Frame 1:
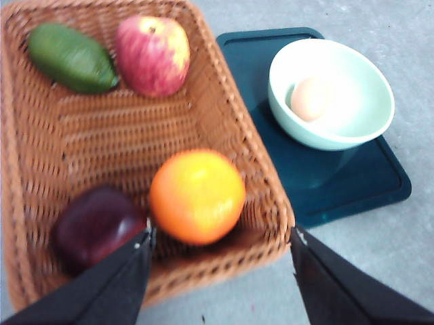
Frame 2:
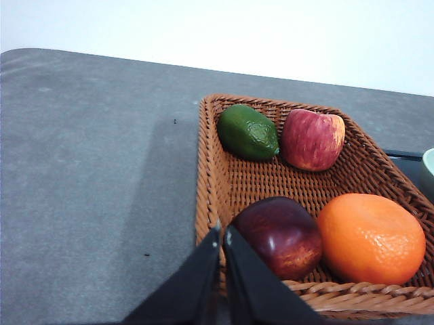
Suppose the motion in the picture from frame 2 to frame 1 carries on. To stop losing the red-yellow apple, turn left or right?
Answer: left
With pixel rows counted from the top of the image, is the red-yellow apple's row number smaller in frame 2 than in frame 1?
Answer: no
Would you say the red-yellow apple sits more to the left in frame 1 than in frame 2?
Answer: yes
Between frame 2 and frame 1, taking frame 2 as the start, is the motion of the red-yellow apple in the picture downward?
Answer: no
